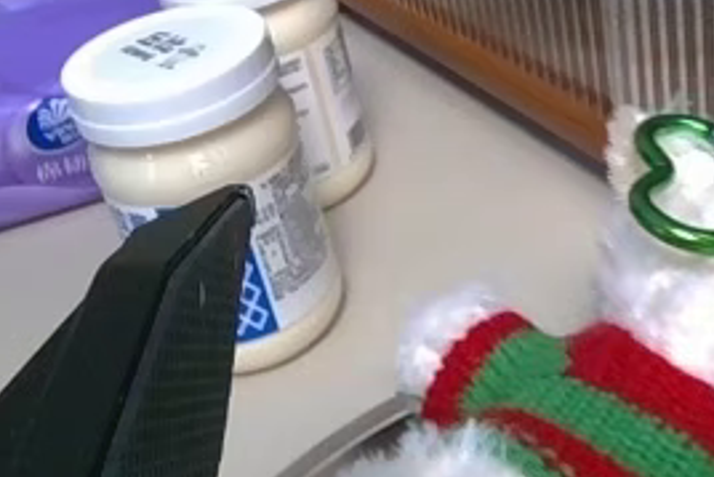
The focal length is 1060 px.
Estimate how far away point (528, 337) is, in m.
0.218
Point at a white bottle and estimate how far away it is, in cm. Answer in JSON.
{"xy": [179, 107], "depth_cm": 26.8}
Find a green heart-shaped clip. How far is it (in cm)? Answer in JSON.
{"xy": [672, 230], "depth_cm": 18.0}
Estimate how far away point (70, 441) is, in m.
0.071
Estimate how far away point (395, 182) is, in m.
0.384
